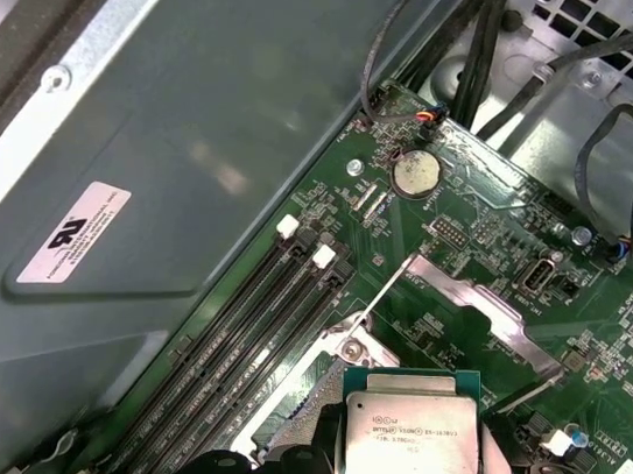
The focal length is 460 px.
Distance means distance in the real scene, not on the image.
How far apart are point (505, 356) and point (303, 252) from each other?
9.6cm

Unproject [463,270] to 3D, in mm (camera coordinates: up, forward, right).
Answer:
(-15, 201, 64)

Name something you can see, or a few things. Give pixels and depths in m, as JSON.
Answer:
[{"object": "cpu cover", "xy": [480, 304], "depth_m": 0.148}]

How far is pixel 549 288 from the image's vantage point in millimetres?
194

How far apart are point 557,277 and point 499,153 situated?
5.8cm

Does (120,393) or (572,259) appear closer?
(572,259)

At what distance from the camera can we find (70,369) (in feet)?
0.52

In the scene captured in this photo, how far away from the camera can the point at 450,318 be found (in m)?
0.20

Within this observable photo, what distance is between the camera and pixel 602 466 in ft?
0.61

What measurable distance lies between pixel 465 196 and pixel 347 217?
5.2cm

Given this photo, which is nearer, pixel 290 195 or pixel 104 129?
pixel 104 129

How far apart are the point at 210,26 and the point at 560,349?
181 mm

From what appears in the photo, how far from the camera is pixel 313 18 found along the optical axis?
0.13 metres

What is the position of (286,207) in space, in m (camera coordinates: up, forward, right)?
(0.014, 0.216, -0.014)

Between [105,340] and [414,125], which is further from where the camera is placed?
[414,125]

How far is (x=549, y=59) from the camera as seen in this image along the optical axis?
219 millimetres

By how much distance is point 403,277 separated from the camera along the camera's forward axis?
0.671 feet

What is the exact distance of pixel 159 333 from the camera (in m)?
0.21
